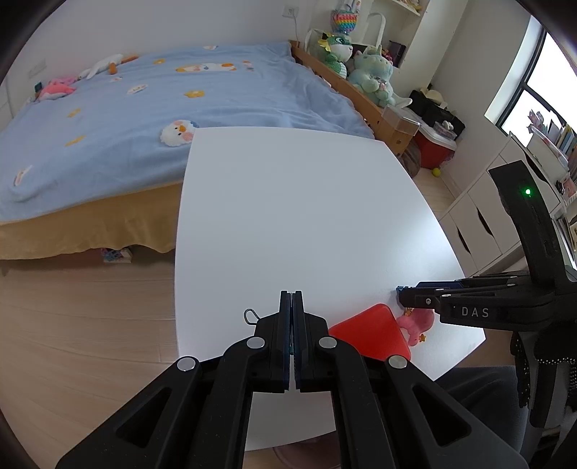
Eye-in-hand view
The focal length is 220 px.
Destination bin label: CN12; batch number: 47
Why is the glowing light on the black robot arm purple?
It's actually green.
How far back from the lens is the blue blanket at (144, 108) in mm? Just the number.
436
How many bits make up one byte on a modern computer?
Eight bits
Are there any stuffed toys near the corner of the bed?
Yes, some plush toys are sitting by the corner of the bed.
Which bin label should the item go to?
The item should go to the bin labelled CN12.
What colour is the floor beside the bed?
Light brown
The red box at (432, 149) is how far from the spot at pixel (422, 109) in mm? Just the number.
301
